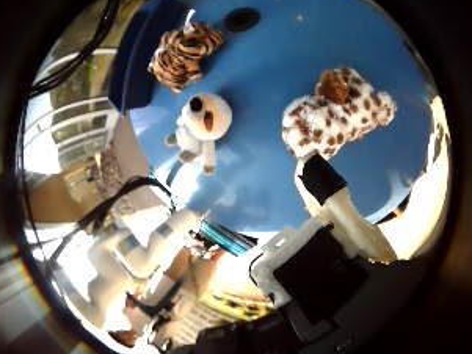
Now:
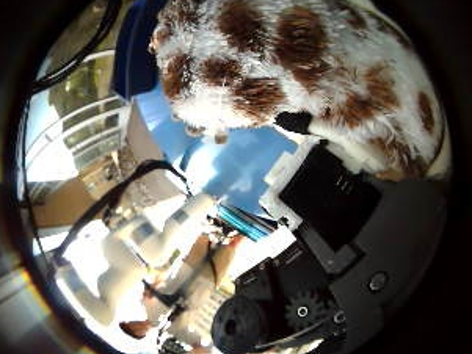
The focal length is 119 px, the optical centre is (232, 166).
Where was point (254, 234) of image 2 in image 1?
[236, 249]
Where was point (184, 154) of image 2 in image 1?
[171, 169]
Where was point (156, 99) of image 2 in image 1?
[149, 113]
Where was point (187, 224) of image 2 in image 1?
[171, 239]
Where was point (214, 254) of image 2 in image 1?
[195, 267]
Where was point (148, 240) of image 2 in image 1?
[133, 252]
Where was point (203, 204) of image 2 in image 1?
[187, 221]
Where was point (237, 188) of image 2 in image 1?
[221, 203]
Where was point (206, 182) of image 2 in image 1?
[189, 195]
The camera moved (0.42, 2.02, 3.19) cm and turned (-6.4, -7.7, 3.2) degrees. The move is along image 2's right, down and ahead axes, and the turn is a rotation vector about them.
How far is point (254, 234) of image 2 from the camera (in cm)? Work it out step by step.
Match in image 1: (236, 249)
Lens distortion: too large to triangulate
Depth ≈ 45.2 cm
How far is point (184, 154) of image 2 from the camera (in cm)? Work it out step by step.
Match in image 1: (171, 169)
Lens distortion: too large to triangulate
Depth ≈ 36.2 cm
